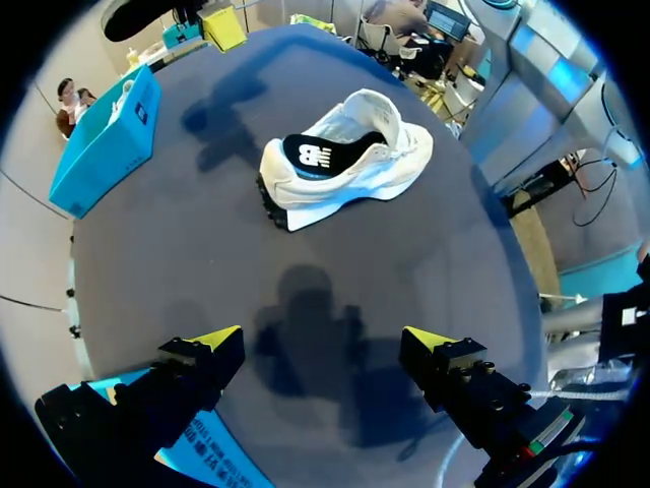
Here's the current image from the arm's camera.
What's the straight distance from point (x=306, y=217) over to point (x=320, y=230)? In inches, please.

About 1.2 in.

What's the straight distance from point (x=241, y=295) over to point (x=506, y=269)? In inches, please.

About 18.2 in.

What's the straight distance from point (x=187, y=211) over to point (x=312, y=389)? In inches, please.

About 12.8 in.

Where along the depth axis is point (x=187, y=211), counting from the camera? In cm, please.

Somewhere near 29.6 cm.

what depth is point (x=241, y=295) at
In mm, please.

Roughly 269 mm.

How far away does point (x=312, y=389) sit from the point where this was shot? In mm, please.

242 mm.

